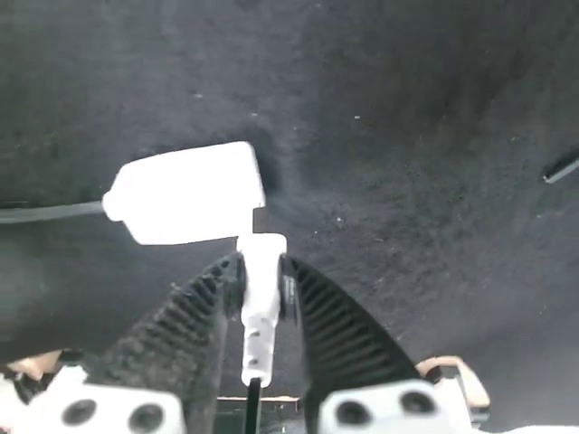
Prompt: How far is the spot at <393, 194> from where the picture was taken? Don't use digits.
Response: one hundred sixty-five millimetres

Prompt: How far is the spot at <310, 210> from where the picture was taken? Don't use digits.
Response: one hundred sixty-nine millimetres

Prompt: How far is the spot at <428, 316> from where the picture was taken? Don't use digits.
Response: two hundred eighteen millimetres

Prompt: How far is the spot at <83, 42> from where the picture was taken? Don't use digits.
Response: one hundred twenty-three millimetres

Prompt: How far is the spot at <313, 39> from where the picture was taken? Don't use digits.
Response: one hundred twenty-five millimetres

